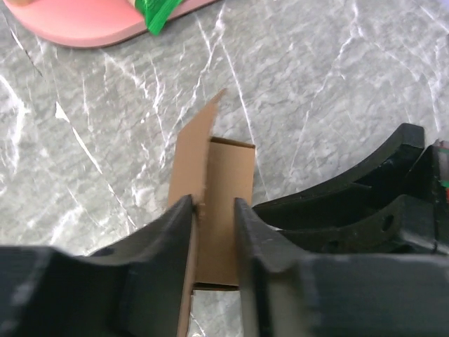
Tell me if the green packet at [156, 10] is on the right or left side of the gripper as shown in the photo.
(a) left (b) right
a
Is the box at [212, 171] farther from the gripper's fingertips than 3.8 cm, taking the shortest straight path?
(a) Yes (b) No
a
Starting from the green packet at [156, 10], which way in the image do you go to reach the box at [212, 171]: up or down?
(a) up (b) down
b
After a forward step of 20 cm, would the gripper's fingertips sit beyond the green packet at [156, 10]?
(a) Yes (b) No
b
